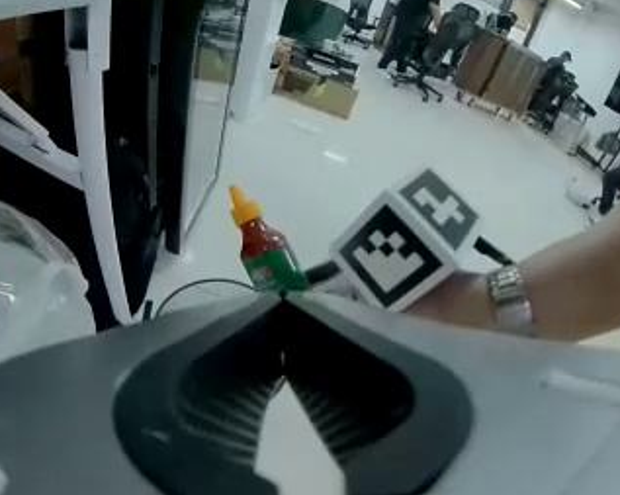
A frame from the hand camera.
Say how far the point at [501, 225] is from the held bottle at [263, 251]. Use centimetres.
Roughly 187.8 centimetres.
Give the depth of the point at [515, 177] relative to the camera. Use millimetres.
Roughly 2332 millimetres.
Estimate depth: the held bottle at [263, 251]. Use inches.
Roughly 11.7 inches.
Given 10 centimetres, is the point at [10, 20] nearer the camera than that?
Nope.
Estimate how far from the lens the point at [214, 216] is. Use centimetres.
Roughly 97.5 centimetres.
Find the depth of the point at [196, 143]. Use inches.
Roughly 25.7 inches.
